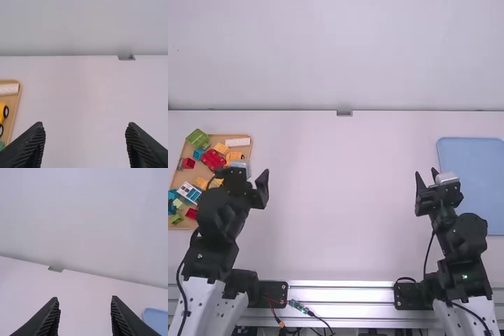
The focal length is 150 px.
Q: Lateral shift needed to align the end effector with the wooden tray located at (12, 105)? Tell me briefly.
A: Looks like 186 mm left.
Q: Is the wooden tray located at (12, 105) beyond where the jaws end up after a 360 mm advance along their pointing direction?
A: nope
